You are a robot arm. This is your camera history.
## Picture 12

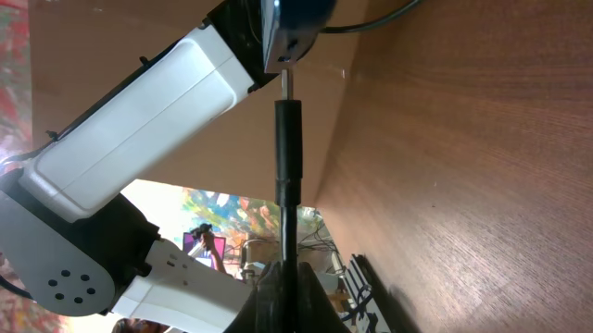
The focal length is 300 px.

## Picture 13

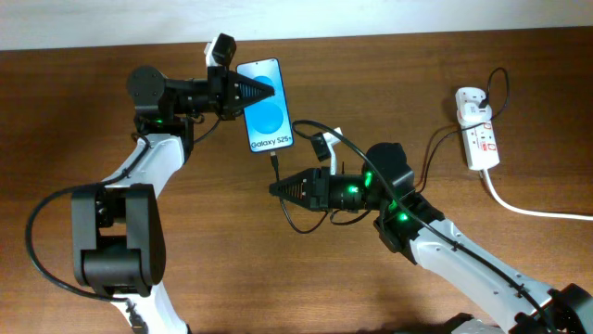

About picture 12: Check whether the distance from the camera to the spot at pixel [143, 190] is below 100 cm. no
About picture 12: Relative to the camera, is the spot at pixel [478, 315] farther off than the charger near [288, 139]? yes
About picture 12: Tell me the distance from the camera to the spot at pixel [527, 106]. about 29.1 cm
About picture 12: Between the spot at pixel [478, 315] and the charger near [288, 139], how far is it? about 32.7 cm
